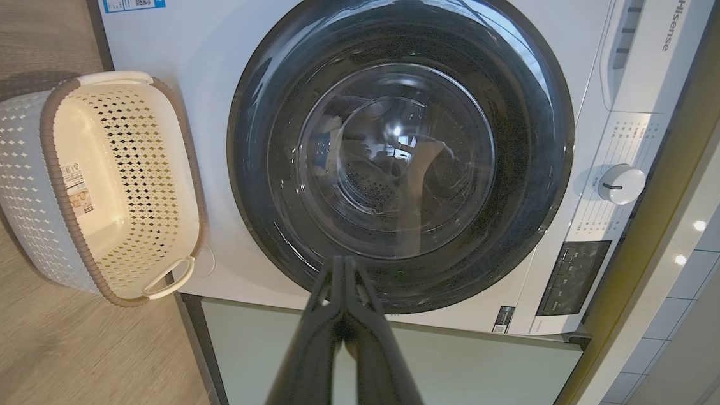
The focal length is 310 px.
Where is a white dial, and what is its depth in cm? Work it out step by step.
Location: (621, 184)
Edge pixels: (601, 176), (641, 191)
Size in pixels = √((641 - 601)² + (191 - 176)²) = 43 px
True size ≈ 5.6 cm
Depth = focal length × true size / size in pixels = 310 × 5.6 / 43 = 40.4 cm
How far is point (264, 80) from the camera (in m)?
0.411
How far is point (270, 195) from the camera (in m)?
0.476
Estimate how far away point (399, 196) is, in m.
0.494
